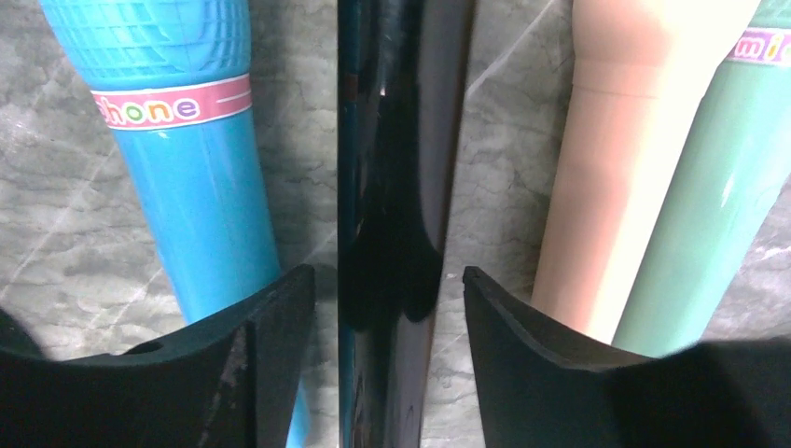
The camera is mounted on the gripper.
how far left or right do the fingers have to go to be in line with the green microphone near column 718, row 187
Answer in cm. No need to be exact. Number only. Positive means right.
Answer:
11
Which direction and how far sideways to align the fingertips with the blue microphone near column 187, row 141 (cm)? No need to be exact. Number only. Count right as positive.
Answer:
-5
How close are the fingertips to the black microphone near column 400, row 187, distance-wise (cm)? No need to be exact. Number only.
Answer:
4
